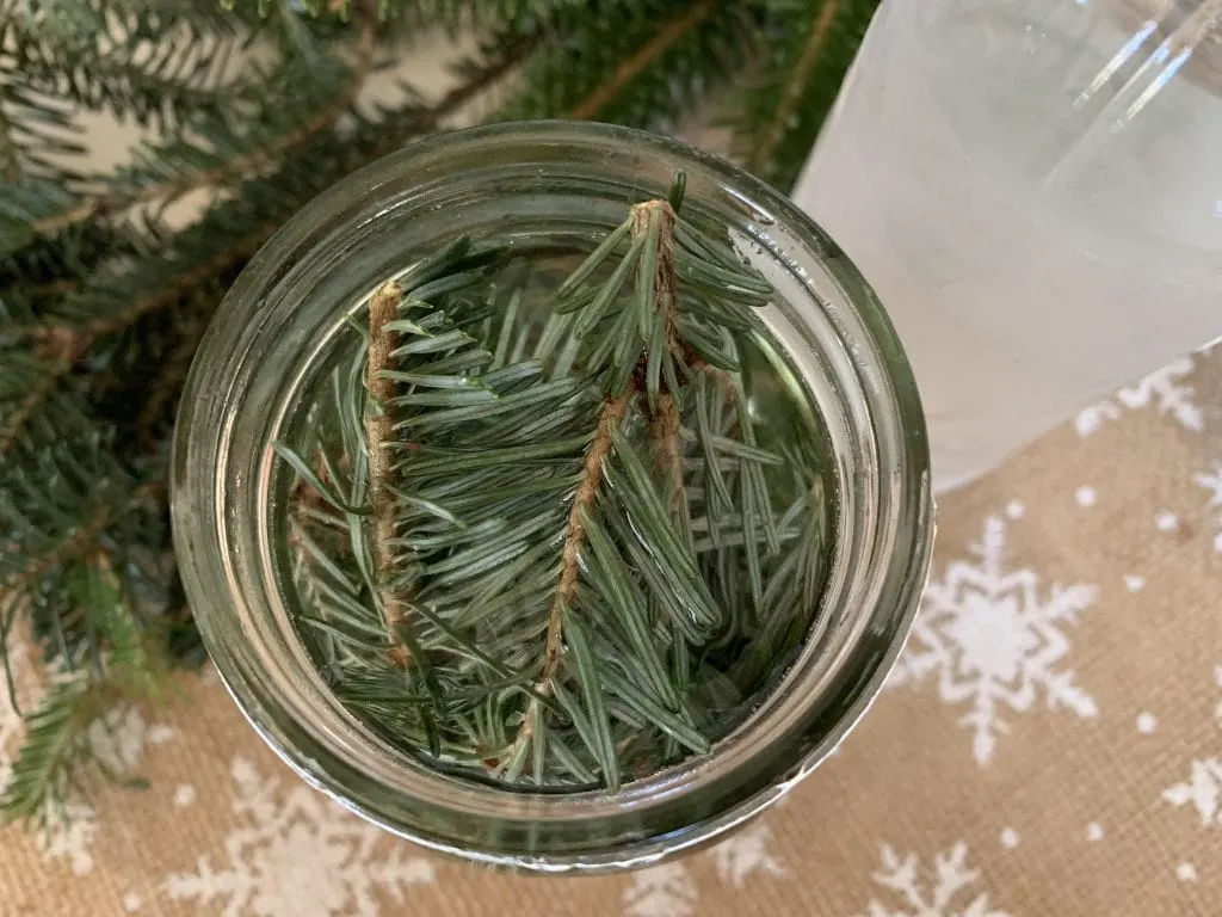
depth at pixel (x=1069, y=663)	0.25 metres.
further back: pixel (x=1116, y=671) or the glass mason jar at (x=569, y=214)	Pixel (x=1116, y=671).
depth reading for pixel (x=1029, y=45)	0.20 metres.
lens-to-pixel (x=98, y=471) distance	0.22 metres.
